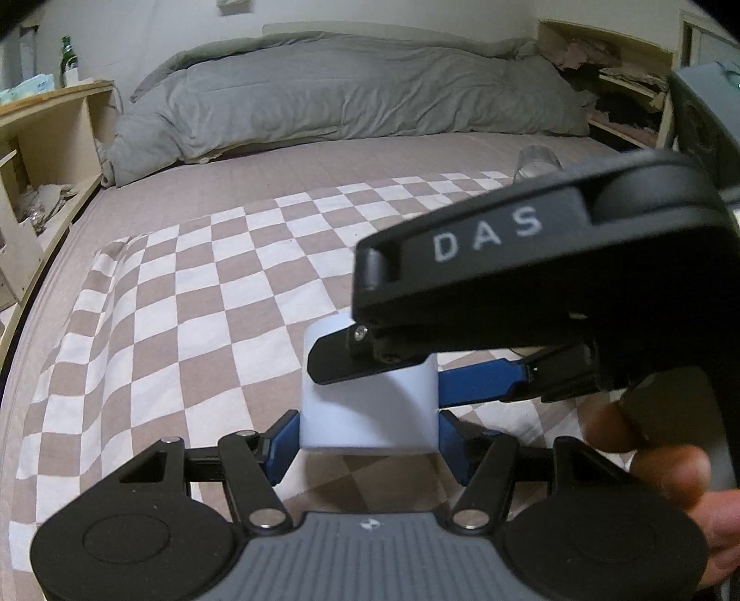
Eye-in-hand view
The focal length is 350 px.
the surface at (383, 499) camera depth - 16.2 centimeters
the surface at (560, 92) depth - 109.7 centimeters
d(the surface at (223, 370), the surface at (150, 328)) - 8.7 centimeters
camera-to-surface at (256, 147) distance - 80.4 centimeters
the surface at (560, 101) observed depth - 108.5 centimeters
